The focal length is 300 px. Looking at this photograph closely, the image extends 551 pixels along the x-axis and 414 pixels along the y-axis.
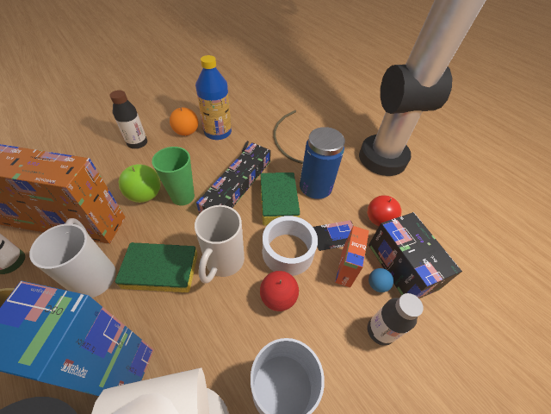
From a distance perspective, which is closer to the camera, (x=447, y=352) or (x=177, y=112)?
(x=447, y=352)

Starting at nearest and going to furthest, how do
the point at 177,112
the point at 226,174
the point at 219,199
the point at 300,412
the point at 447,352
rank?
the point at 300,412, the point at 447,352, the point at 219,199, the point at 226,174, the point at 177,112

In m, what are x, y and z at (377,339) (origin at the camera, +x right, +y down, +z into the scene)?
(0.155, 0.200, 0.454)

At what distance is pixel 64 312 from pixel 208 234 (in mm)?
264

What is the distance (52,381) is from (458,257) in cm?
61.7

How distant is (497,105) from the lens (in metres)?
0.88

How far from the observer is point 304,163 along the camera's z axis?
0.58m

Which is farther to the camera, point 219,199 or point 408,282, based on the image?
point 219,199

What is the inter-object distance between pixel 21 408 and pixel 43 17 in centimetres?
129.7

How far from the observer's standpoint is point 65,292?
0.895 feet

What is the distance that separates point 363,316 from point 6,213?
0.63m

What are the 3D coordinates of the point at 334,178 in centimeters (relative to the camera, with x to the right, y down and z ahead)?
(11.8, -5.6, 59.8)

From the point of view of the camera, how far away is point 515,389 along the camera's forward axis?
43.5 cm

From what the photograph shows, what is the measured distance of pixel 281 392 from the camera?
41.7cm

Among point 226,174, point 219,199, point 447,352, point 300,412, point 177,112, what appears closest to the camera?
point 300,412

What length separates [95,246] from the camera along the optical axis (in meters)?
0.46

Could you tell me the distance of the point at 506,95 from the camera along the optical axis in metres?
0.92

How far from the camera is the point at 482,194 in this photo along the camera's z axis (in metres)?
0.66

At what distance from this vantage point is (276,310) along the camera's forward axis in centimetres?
46.1

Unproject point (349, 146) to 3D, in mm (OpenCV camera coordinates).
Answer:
(182, -150, 742)

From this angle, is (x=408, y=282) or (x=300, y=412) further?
(x=408, y=282)

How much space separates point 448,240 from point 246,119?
0.55 meters

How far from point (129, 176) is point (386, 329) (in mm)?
505
